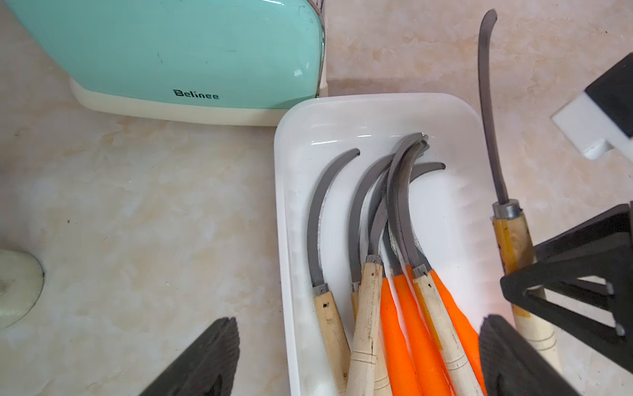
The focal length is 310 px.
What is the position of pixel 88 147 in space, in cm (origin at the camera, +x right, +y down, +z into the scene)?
(-24.5, -5.4, 37.2)

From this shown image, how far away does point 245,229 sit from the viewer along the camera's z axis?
0.364 m

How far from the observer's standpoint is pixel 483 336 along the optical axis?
9.2cm

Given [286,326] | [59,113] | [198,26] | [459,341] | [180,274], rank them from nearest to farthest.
[198,26], [286,326], [459,341], [180,274], [59,113]

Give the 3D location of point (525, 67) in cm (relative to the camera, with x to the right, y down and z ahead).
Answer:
(35.0, -20.4, 46.6)

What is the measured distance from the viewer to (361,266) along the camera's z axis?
35.5 cm

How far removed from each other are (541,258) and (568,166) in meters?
0.339

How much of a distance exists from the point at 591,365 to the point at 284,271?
0.390 meters

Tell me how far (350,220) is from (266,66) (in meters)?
0.180

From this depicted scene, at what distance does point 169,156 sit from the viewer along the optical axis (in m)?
0.376

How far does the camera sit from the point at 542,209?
407 mm

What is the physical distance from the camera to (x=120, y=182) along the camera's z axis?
1.199ft

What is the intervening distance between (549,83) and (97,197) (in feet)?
2.117

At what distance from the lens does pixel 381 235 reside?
35.7cm

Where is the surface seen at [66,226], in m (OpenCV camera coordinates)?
(-0.244, 0.024, 0.352)

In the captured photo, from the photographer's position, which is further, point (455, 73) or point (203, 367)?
point (455, 73)

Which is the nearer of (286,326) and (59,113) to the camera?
(286,326)

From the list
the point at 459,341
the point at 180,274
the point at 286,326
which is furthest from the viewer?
the point at 180,274

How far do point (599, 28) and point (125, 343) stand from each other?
2.797ft

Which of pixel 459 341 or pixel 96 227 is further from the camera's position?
pixel 96 227

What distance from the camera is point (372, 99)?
0.342m

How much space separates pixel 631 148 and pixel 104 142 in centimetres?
45.5

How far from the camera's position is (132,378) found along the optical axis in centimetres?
32.7
